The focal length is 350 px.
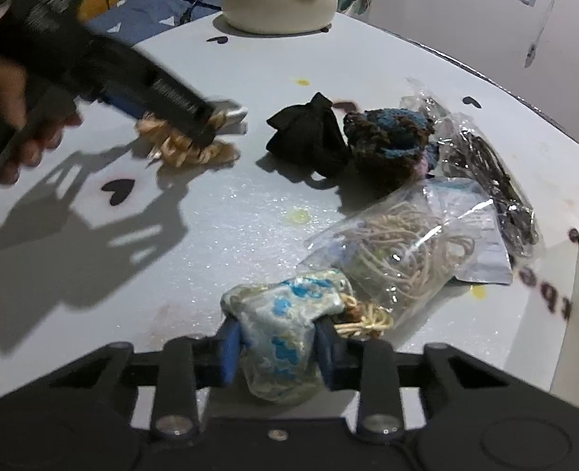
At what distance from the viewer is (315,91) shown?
1.211 ft

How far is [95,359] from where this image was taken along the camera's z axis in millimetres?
75

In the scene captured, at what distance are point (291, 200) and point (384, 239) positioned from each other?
8.7 centimetres

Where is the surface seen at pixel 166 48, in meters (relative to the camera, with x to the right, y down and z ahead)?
(-0.166, -0.254, 0.411)

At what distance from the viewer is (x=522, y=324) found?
0.226m

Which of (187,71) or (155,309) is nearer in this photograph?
(155,309)

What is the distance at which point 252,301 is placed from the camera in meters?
0.125

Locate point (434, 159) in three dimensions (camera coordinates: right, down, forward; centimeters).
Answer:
(12.9, -6.7, 29.1)

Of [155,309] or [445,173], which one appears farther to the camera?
[445,173]

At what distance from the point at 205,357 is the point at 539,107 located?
1230 mm

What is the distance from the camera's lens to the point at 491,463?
4.1cm

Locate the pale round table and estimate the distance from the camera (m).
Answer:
(83, 285), 0.210 m

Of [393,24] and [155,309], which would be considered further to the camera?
[393,24]

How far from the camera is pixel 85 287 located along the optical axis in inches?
8.27

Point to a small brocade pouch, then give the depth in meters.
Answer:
(285, 323), 0.120 meters

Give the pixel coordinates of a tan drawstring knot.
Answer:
(365,318)

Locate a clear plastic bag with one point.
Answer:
(405,260)

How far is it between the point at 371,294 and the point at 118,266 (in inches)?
6.65

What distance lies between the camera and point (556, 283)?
252 mm

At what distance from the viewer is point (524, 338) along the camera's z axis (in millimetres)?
219

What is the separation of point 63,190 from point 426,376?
11.69 inches
